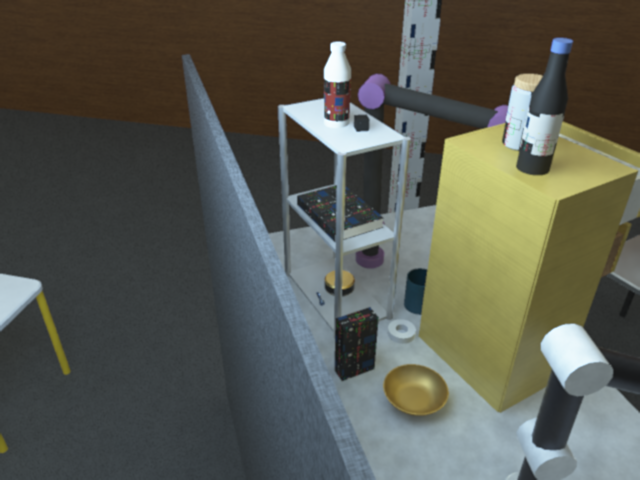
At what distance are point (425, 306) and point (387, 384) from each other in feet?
0.72

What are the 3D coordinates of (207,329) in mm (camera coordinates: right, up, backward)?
(-506, -402, -2545)

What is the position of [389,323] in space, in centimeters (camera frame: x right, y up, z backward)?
(18.4, -22.1, -149.9)

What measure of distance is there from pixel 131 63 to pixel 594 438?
4.03 metres

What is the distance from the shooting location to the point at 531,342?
1.16 m

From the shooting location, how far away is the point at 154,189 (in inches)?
142.13

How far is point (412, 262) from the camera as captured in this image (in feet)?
5.66

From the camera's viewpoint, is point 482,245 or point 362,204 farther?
point 362,204

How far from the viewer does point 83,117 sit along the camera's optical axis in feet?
15.09

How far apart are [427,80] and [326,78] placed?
154.2 cm

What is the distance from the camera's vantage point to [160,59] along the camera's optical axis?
416.6cm

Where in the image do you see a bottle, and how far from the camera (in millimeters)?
(337,88), 1222 millimeters

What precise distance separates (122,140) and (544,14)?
3.01m

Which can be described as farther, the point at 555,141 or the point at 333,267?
the point at 333,267

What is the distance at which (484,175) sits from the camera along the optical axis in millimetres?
1083

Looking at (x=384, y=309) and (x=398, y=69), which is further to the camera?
(x=398, y=69)

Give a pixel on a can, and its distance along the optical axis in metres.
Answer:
(346, 283), 1.567 metres

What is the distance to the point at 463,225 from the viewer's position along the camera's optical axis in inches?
46.41

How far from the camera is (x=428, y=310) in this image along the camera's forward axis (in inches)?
54.48
